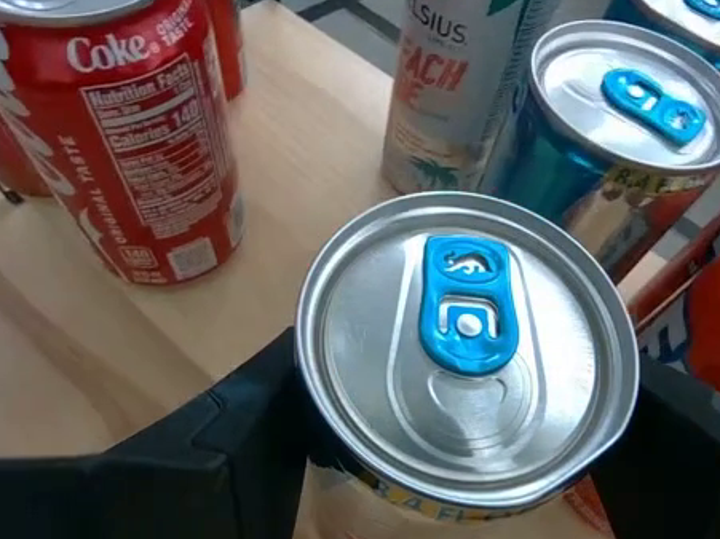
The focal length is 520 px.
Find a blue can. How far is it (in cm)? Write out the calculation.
Location: (626, 133)
Opposite edges: (529, 80), (697, 196)
Size in the image = sqrt((697 - 529)^2 + (196 - 80)^2) = 204 px
Real size ≈ 4.5 cm
Distance from the camera = focal length * real size / size in the image = 520 * 4.5 / 204 = 11.5 cm
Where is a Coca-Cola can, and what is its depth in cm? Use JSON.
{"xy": [91, 55], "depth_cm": 12.9}
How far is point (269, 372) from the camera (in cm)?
8.1
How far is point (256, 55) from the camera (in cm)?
31.2
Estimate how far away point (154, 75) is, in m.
0.139
